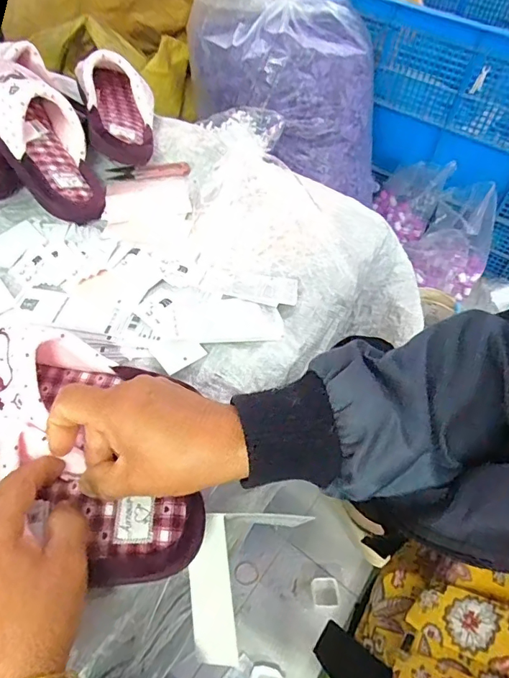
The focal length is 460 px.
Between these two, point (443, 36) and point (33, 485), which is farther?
point (443, 36)

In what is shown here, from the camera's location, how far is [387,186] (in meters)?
1.158

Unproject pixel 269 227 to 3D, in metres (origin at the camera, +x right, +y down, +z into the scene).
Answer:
(0.017, -0.120, 0.491)

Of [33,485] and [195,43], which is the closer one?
[33,485]

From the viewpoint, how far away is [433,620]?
0.802ft

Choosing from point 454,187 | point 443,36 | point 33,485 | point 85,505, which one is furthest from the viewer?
point 454,187

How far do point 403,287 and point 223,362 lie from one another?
1.033 ft

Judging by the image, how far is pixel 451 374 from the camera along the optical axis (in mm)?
291

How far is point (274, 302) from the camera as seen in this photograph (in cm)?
45.3

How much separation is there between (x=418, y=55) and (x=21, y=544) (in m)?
1.111

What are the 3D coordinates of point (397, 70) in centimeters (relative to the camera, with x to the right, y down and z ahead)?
(31.3, -59.1, 100.3)

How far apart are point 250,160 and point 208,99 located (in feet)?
1.872

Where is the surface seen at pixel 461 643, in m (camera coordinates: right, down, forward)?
(0.102, 0.151, 0.226)

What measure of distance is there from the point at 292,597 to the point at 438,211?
93.5 cm

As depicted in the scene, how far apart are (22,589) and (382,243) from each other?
0.476 meters

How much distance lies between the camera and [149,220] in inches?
20.23

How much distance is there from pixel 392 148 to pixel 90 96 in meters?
0.783

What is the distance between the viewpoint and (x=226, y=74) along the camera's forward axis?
3.010 ft

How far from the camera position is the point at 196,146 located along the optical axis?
0.590 metres

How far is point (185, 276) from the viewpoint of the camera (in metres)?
0.465

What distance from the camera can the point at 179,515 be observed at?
1.032 ft

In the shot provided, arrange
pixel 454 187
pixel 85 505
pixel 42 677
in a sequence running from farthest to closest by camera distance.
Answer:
pixel 454 187, pixel 85 505, pixel 42 677

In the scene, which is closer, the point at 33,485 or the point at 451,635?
the point at 451,635
